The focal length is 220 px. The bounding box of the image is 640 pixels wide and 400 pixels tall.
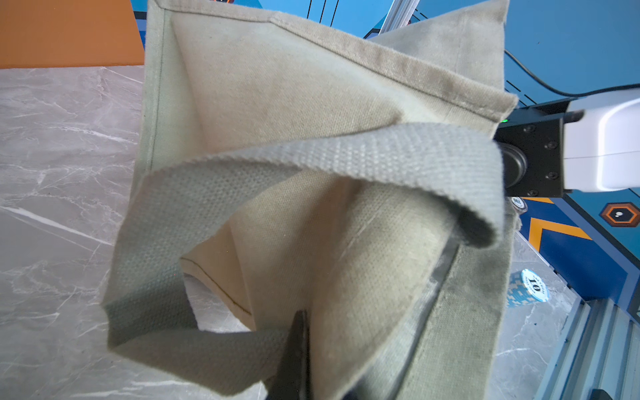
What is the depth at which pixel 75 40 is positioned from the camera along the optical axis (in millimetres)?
333

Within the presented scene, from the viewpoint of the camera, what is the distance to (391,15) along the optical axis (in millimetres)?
594

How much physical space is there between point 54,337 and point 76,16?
390 millimetres

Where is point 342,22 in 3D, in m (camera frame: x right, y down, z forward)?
(0.072, -0.399, 0.547)

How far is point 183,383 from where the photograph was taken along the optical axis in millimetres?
204

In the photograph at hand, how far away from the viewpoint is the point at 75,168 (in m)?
0.274

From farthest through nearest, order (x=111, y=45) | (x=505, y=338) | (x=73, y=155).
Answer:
(x=111, y=45), (x=505, y=338), (x=73, y=155)

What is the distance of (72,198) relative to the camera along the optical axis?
0.256 m

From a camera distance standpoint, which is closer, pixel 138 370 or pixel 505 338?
pixel 138 370

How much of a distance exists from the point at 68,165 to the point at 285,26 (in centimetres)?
33.0

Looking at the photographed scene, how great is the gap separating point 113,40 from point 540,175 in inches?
22.63

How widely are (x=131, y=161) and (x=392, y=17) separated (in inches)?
26.65

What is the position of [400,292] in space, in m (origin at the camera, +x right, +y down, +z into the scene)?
(0.025, 0.026, 0.064)

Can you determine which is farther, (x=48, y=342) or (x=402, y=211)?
(x=48, y=342)

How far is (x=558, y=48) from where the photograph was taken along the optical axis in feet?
1.336

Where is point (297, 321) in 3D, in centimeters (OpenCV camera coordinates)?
(-0.5, 4.0, 7.6)

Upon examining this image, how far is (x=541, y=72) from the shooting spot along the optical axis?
1.416 ft

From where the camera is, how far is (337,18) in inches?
20.96

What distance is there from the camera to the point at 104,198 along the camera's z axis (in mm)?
266

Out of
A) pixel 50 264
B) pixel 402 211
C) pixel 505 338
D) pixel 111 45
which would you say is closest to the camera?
pixel 402 211

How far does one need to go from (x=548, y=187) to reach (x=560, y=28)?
434mm

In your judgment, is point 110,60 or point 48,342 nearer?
point 48,342

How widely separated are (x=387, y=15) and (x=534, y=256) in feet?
2.085
